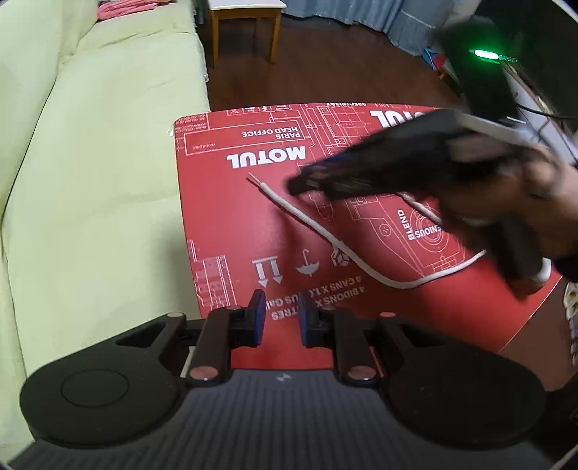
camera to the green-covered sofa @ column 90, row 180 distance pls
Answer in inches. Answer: The depth is 19.9 inches.
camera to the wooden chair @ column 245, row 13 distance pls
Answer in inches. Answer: The depth is 42.6 inches.
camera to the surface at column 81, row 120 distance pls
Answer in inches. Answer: The depth is 22.3 inches.
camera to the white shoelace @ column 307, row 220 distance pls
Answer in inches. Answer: The depth is 10.2 inches.
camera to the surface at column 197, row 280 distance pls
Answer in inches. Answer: The depth is 8.9 inches.
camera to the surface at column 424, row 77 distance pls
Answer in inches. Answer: The depth is 68.5 inches.
